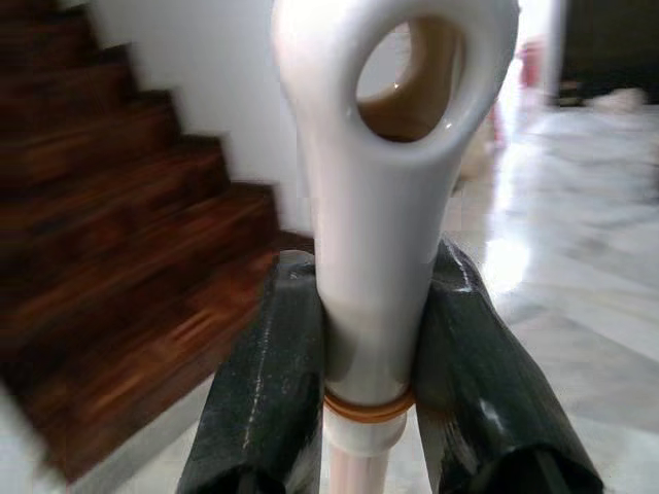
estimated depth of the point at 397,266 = 7 centimeters.
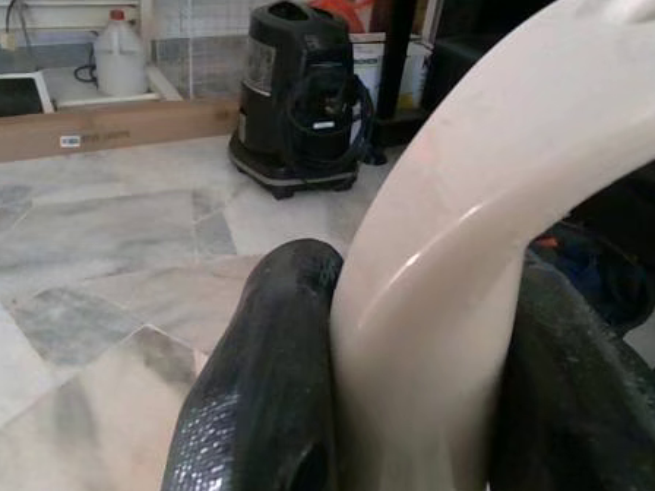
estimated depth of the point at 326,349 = 7 centimeters.
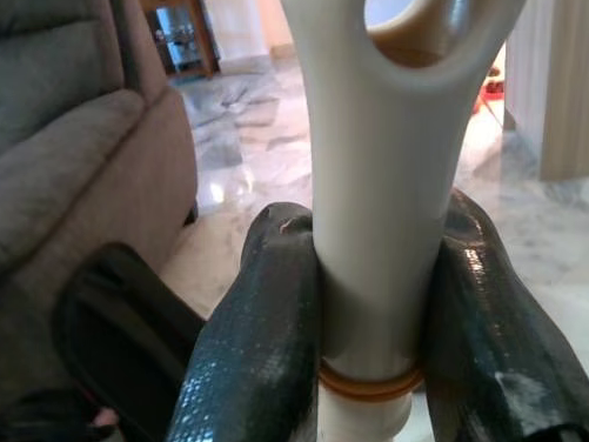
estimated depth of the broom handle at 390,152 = 6 centimeters.
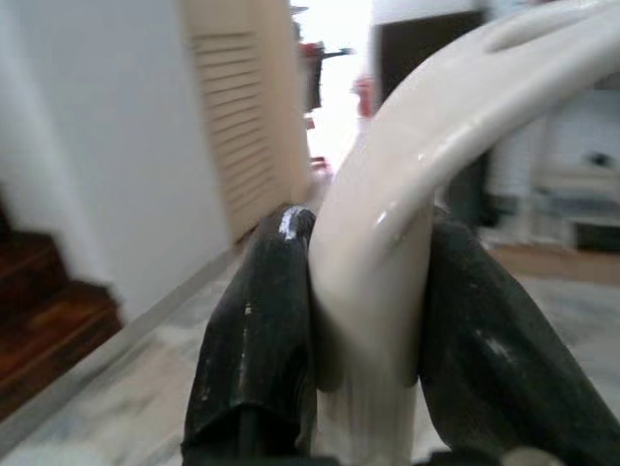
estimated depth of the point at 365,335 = 7 centimeters.
